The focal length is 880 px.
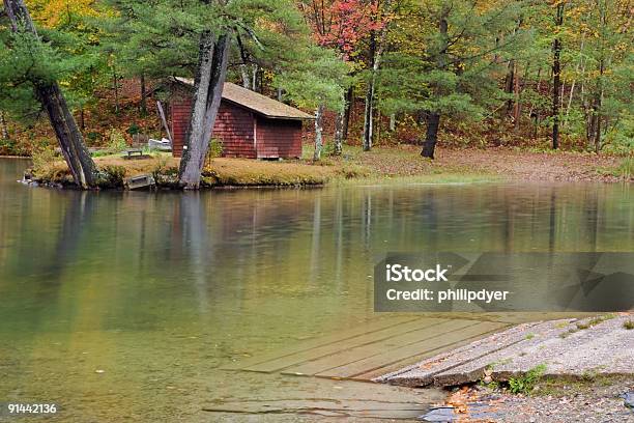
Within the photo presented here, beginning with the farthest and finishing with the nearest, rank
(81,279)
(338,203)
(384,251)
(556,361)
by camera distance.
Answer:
1. (338,203)
2. (384,251)
3. (81,279)
4. (556,361)

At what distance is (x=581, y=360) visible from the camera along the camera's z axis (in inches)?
298

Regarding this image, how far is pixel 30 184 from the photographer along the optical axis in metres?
34.7

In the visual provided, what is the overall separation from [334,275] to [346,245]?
3758mm

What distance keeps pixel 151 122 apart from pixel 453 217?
38.2m

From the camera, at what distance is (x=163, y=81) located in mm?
35781

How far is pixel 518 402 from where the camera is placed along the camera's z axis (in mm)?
6953

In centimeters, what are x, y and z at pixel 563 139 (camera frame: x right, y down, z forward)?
(1550, -454, 5531)

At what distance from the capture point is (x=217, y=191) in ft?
107

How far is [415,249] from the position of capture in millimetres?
17422

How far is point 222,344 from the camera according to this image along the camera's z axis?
955cm

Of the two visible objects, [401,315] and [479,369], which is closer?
[479,369]

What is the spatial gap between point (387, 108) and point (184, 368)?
123 ft

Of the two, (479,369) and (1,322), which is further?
(1,322)

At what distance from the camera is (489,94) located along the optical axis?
46406mm

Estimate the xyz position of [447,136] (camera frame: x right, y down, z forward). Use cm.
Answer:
(828, -478, 5591)

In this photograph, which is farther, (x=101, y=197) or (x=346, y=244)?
(x=101, y=197)

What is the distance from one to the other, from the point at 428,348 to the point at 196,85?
24645 mm

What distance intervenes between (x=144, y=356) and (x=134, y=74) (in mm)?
24916

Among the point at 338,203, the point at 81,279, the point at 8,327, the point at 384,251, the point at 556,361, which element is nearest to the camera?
the point at 556,361

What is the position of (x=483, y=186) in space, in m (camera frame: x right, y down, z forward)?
(6.92, -1.06, 36.56)

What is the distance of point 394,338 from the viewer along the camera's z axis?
382 inches

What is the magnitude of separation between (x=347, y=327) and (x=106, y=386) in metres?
3.43
